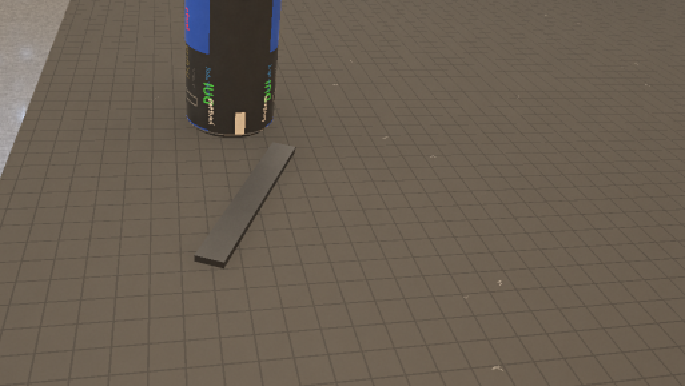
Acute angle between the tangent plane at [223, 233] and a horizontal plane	0°
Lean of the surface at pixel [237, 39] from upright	0°
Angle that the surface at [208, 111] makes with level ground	90°
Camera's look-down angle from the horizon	33°
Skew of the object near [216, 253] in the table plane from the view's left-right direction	78°
